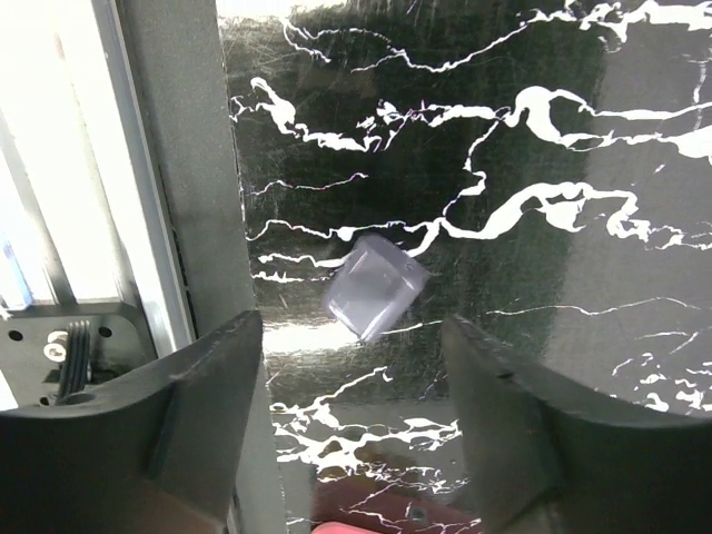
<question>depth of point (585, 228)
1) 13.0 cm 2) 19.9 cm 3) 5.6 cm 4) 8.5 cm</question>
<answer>2</answer>
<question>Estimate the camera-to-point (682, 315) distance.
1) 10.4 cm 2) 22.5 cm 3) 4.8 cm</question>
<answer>2</answer>
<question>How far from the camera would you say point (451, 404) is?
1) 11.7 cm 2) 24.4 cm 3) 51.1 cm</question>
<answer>2</answer>
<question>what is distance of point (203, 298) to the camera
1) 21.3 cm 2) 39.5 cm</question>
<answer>1</answer>
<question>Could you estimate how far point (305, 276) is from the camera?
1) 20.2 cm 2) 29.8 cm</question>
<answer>1</answer>
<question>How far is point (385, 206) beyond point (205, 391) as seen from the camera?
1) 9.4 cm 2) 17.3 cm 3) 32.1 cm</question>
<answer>1</answer>
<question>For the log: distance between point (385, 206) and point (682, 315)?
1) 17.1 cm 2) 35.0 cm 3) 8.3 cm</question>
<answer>1</answer>
